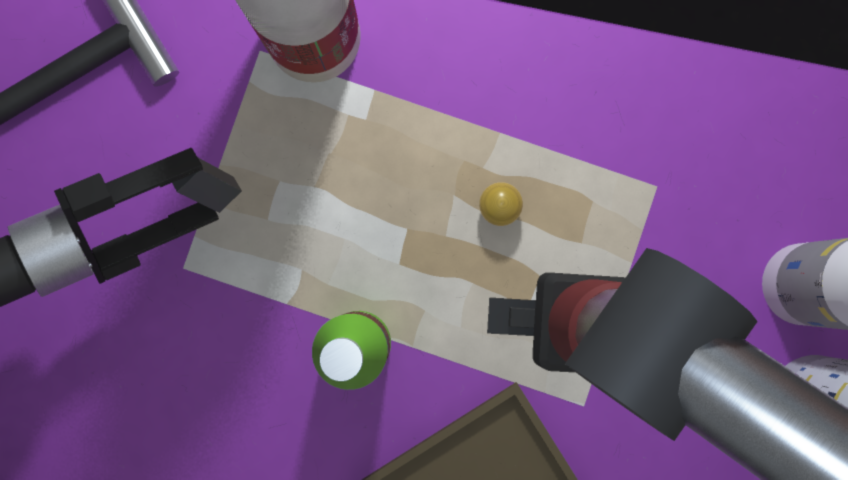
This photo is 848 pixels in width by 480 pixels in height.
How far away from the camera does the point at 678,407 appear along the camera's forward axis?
0.484 m

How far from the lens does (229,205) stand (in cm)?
100.9

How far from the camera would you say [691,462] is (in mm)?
1001

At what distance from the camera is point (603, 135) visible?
1.014m

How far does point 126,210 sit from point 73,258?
15.1 cm

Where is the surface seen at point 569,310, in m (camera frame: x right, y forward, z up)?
(0.079, 0.588, -0.038)

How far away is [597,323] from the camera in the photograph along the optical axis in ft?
1.659

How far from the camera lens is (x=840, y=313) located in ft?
2.761

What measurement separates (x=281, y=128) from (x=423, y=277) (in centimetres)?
19.2

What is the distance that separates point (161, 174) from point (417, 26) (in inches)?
11.33

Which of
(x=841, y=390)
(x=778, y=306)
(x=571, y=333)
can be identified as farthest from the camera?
(x=778, y=306)

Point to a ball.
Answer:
(501,204)

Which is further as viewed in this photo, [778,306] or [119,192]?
[778,306]

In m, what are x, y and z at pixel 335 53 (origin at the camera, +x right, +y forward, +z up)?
(-0.076, 0.931, 0.160)

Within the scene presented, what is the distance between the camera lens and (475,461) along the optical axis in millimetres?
997

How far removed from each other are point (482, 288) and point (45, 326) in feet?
1.331

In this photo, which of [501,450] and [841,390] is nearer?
[841,390]

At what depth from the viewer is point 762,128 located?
101.5 centimetres
